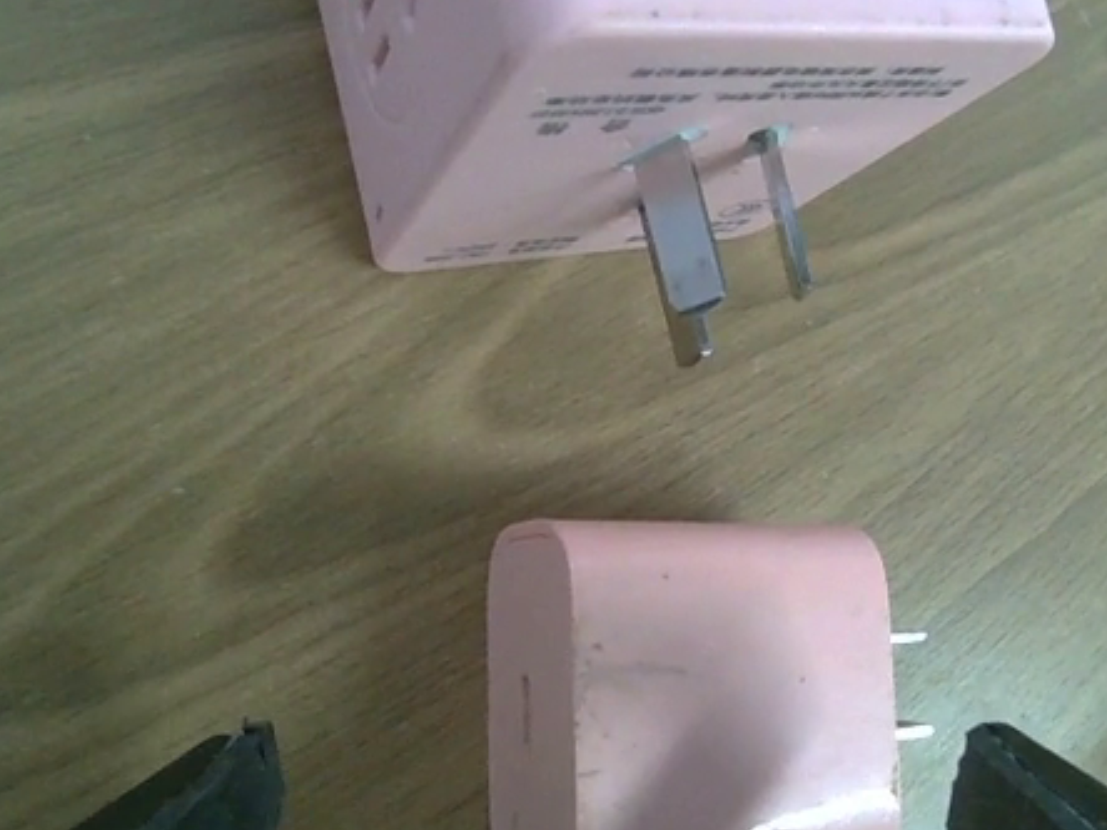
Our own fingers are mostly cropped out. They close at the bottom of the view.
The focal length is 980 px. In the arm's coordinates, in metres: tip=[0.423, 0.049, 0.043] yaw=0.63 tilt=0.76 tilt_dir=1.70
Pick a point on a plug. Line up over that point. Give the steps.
Plug: at (612, 43)
Spot straight below the gripper: (600, 788)
Gap right in the picture ≈ -0.014 m
Gap up in the picture ≈ 0.059 m
Picture right, in the arm's axes = (cos(yaw), sin(yaw)) = (cos(0.63), sin(0.63)) = (0.808, 0.589)
Picture up, in the arm's axes = (-sin(yaw), cos(yaw)) = (-0.589, 0.808)
Move = gap right × picture right + gap up × picture up = -0.014 × (0.808, 0.589) + 0.059 × (-0.589, 0.808) = (-0.046, 0.039) m
Target = tip + move = (0.423, 0.049) + (-0.046, 0.039) = (0.377, 0.088) m
Distance to move = √((-0.046)² + 0.039²) = 0.060 m
Lined up already (within 0.02 m)? 0.060 ≥ 0.02, so no
